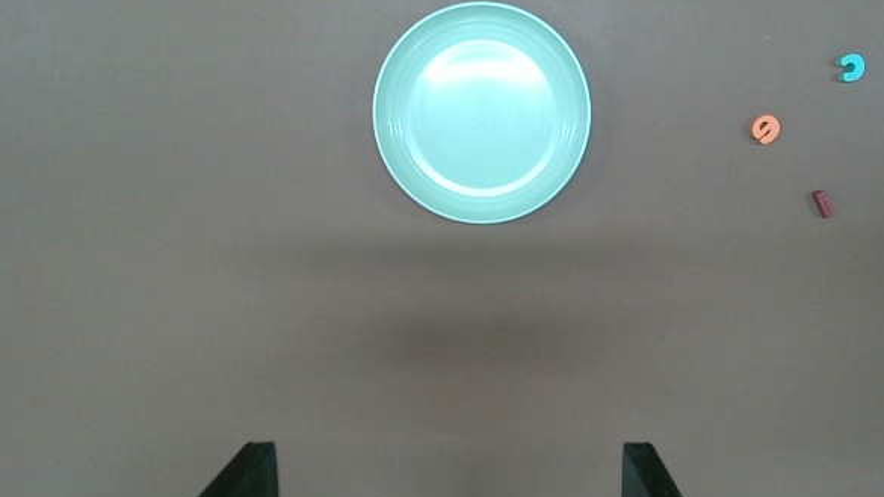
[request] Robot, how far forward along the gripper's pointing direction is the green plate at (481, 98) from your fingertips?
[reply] I'd say 39.4 centimetres.
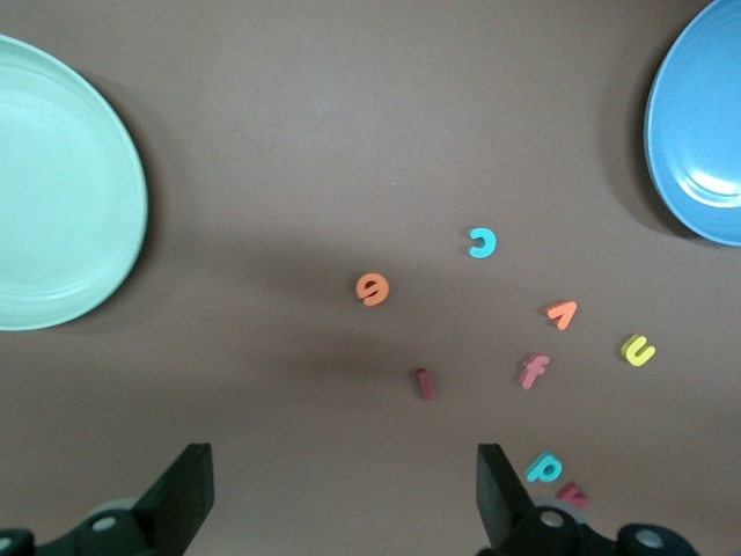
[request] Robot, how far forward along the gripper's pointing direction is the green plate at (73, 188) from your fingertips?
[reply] I'd say 16.7 centimetres.
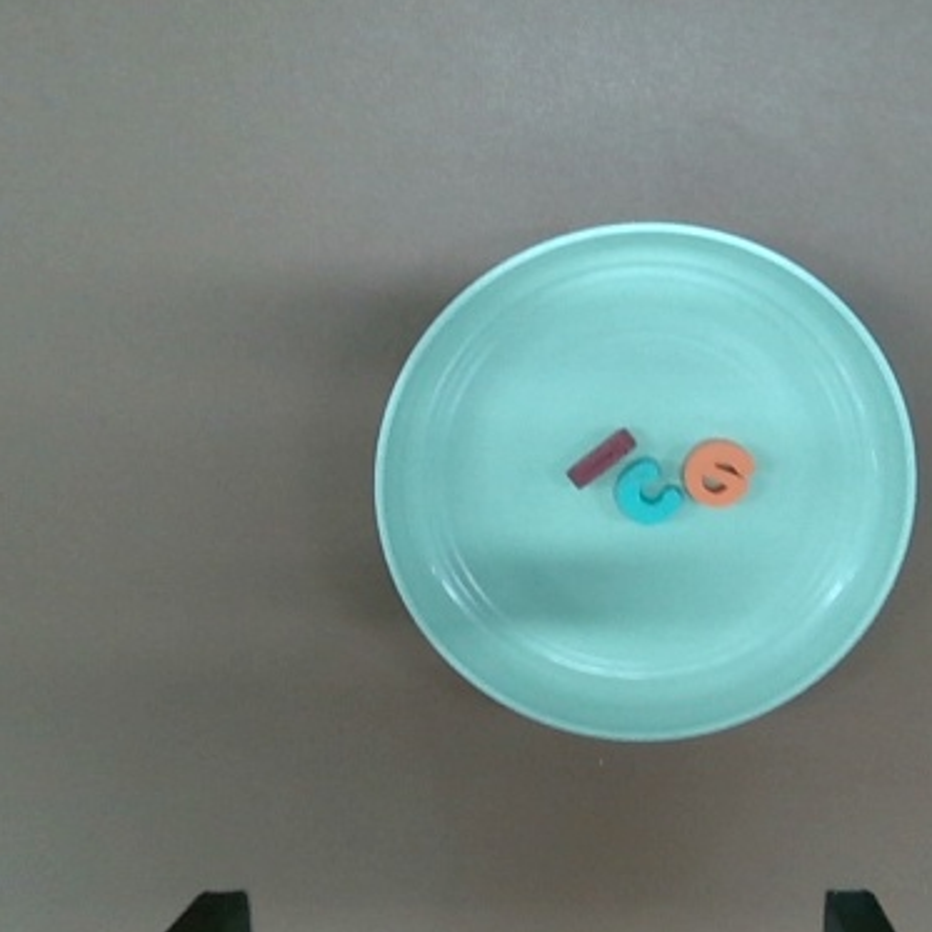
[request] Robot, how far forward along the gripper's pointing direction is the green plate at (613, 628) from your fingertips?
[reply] I'd say 22.6 centimetres.
